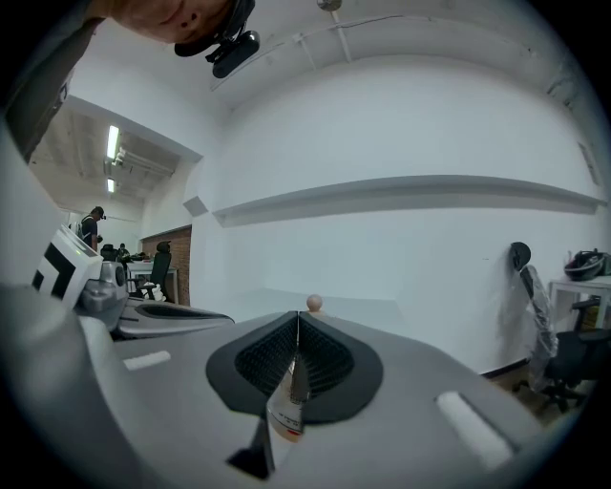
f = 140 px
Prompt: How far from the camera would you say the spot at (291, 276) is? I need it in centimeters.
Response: About 107.5 cm

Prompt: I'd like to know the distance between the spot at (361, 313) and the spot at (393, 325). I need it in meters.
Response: About 0.182 m

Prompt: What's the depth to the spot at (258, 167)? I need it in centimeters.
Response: About 111.3 cm

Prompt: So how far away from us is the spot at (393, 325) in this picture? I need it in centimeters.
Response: About 60.8 cm

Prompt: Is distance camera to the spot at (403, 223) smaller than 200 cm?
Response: Yes

